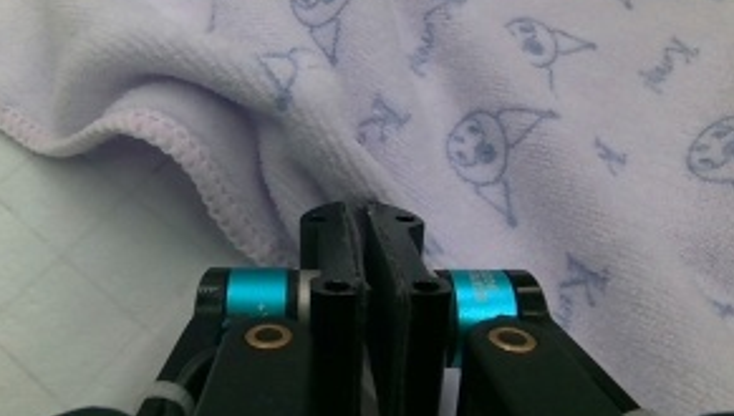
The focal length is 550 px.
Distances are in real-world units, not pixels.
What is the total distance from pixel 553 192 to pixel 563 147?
0.012m

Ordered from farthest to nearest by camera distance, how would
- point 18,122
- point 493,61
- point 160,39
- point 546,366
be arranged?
point 493,61 → point 18,122 → point 160,39 → point 546,366

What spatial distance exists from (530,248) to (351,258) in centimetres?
4.6

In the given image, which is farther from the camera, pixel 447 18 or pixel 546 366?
pixel 447 18

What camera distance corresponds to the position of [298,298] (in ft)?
0.259

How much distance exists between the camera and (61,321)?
0.101 m

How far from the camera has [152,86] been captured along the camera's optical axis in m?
0.098

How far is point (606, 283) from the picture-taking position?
10.7 cm

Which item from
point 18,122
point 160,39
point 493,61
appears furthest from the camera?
point 493,61

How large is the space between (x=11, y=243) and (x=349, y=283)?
7.7 cm

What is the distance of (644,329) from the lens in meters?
0.103

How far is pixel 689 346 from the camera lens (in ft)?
0.331

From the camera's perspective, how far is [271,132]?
10.5 cm

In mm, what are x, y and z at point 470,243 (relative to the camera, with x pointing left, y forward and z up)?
(-20, 113, -7)

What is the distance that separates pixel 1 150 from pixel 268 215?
0.220ft

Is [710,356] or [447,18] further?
[447,18]

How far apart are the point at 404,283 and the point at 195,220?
0.049 metres

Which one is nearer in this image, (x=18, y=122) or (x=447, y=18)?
(x=18, y=122)

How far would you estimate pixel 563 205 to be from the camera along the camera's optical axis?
0.117m

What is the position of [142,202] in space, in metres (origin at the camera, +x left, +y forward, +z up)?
(0.050, 0.117, 0.001)

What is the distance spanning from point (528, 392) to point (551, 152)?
0.072 meters

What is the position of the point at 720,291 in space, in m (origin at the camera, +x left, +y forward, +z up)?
(-0.069, 0.116, -0.017)

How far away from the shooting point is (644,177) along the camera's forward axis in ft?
0.439
